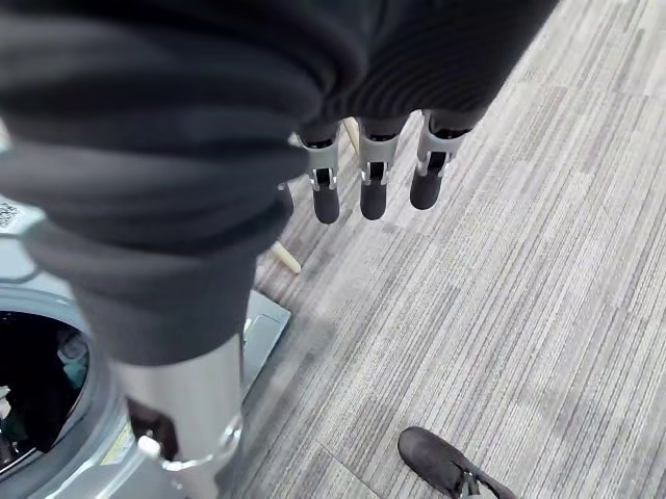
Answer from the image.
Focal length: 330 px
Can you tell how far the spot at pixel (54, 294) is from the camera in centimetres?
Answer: 36.4
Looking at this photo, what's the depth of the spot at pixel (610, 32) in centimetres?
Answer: 76.9
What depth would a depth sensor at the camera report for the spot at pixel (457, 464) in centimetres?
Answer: 49.1
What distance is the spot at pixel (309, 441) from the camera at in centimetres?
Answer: 60.6
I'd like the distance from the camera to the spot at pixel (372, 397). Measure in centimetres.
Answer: 60.0
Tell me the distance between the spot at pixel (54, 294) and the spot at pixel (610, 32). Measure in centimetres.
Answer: 122.3
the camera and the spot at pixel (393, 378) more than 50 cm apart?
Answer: Yes
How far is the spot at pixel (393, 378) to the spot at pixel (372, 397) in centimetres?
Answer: 5.2
